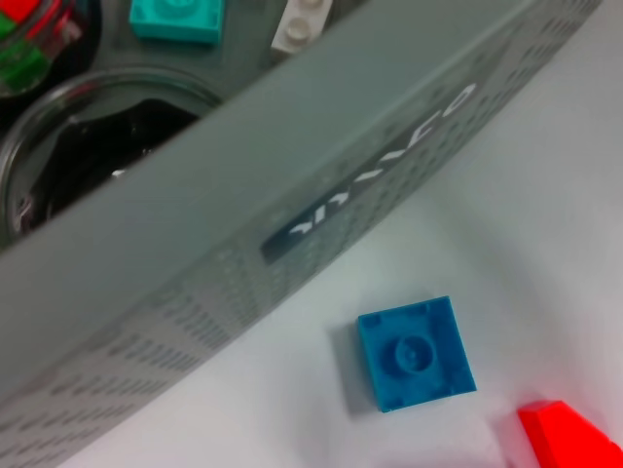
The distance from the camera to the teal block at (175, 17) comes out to 0.215 m.
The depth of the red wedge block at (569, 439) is 0.185 m.
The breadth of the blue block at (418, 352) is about 0.032 m.
